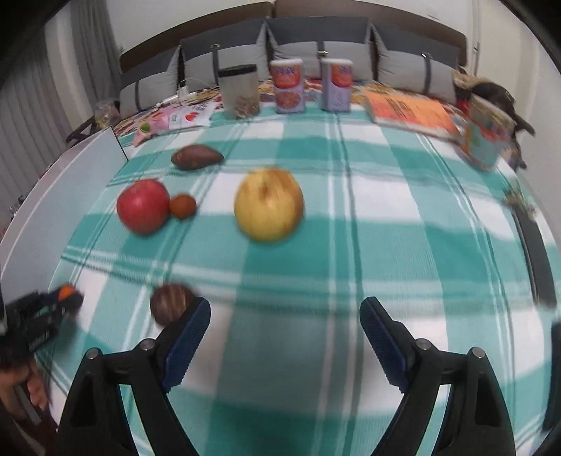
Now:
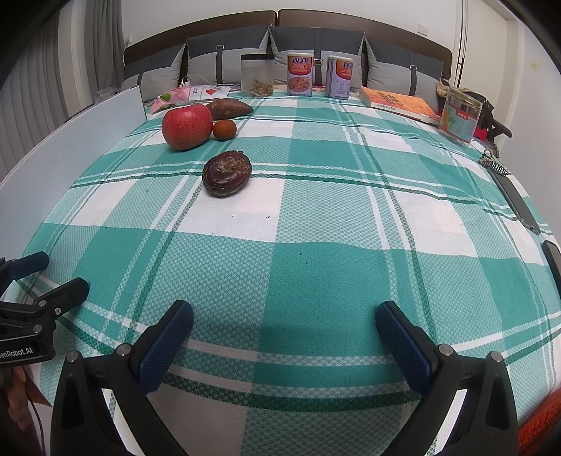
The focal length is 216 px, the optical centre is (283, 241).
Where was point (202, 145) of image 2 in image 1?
[161, 228]
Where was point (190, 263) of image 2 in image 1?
hidden
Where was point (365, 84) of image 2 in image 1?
[375, 75]
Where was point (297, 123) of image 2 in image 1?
hidden
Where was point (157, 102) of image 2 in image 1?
[138, 133]
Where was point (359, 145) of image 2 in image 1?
[344, 220]
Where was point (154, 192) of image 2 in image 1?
[121, 305]
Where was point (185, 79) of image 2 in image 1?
[182, 84]
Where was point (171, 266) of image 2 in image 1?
hidden
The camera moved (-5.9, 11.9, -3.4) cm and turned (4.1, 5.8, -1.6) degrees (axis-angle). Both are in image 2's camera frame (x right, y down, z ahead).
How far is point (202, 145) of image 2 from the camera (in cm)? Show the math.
Same point in image 1: (161, 228)
Lens distortion: too large to triangulate
Depth ≈ 24.4 cm
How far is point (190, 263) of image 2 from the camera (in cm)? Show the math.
Same point in image 1: hidden, so can't triangulate
Depth ≈ 12.8 cm
